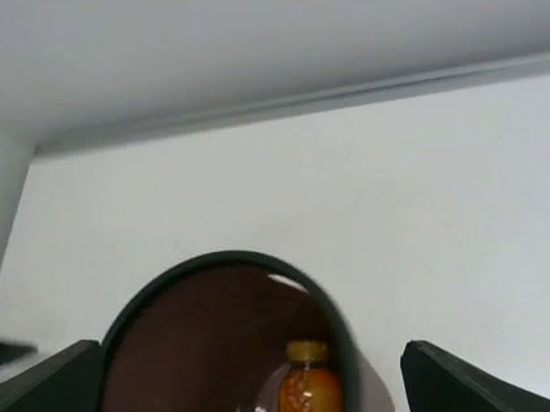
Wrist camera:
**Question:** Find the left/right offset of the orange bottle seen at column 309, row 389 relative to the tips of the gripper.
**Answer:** 4.9 centimeters to the right

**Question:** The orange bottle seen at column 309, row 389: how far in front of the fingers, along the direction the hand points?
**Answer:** 14.4 centimeters

